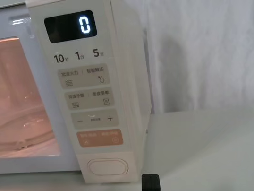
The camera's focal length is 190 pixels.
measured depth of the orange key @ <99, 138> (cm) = 23.4
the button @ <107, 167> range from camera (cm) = 25.3
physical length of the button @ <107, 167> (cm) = 5.6
